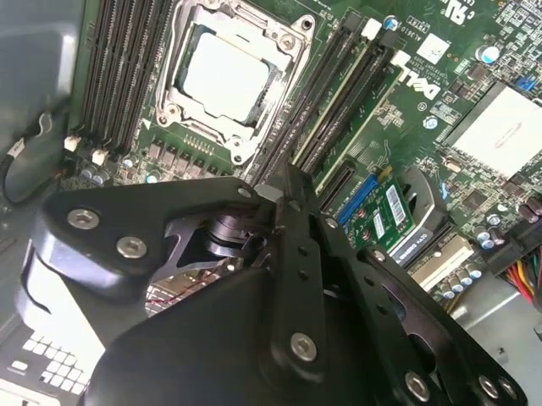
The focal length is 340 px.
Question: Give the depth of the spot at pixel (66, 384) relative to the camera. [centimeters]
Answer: 18.4 cm

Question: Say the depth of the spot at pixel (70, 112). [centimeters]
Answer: 23.0 cm

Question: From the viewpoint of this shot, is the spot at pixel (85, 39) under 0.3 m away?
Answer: Yes

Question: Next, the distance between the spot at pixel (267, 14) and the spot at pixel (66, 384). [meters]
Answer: 0.231 m

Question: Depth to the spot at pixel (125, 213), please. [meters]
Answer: 0.083 m

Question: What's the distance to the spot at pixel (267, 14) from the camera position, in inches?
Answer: 7.1 in

